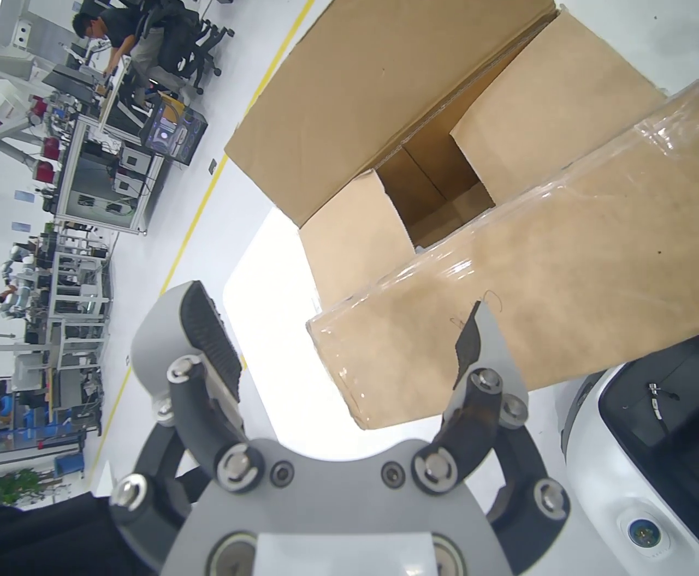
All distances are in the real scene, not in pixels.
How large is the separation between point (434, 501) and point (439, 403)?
0.157 metres

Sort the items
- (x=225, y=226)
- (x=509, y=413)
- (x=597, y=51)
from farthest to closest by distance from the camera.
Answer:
(x=225, y=226) → (x=597, y=51) → (x=509, y=413)

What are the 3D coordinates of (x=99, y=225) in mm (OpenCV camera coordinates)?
(-2750, -746, 2826)

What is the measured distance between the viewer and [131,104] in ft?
7.550

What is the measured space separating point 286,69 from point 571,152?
0.258 meters

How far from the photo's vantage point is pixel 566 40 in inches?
6.67

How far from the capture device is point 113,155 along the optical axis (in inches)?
110.25

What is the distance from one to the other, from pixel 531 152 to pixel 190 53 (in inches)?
139.45

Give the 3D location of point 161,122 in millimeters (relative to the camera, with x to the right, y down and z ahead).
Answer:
(-1607, -1515, 2239)

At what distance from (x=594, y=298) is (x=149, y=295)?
355.9 cm

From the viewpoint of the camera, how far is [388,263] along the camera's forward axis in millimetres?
241

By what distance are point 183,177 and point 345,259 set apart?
118.46 inches

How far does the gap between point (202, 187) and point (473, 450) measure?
2712 mm

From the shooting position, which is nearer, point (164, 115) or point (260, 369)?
point (260, 369)

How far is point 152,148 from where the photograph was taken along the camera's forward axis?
7.621ft

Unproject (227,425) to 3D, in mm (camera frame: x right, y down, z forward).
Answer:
(-32, 39, 74)

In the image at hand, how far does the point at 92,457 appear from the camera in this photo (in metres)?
4.092

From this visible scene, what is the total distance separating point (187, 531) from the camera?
0.160ft

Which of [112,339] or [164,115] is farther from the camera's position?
[112,339]

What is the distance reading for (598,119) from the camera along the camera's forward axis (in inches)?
6.24

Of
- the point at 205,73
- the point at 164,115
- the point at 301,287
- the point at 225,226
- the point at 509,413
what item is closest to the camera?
the point at 509,413

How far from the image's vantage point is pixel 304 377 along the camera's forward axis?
0.519m
